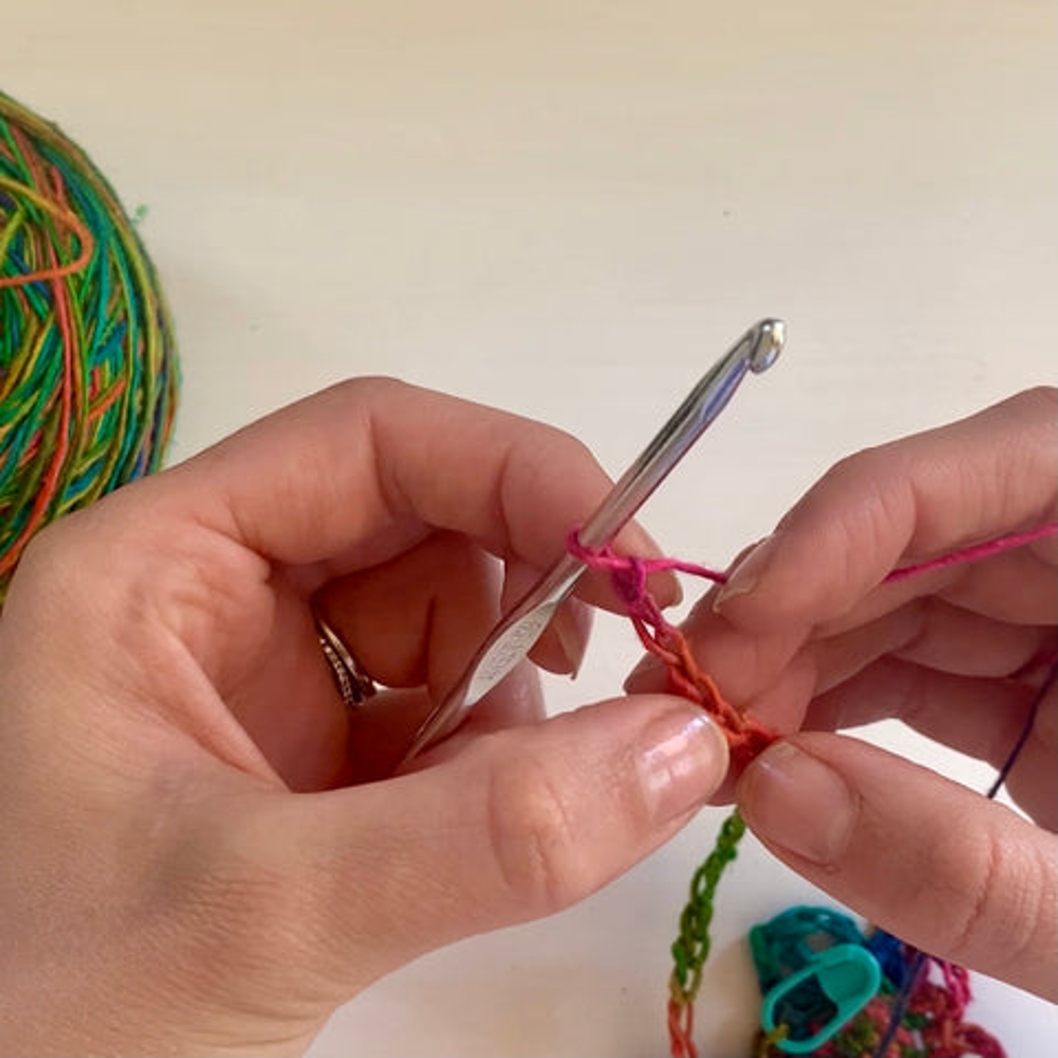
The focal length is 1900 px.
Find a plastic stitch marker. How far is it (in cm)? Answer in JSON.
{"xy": [836, 986], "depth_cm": 29.2}
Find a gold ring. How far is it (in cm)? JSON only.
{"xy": [344, 666], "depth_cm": 29.8}
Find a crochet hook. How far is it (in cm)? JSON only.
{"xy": [602, 527], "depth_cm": 23.5}
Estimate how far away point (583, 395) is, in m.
0.341
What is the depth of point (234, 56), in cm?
36.1
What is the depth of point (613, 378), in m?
0.341
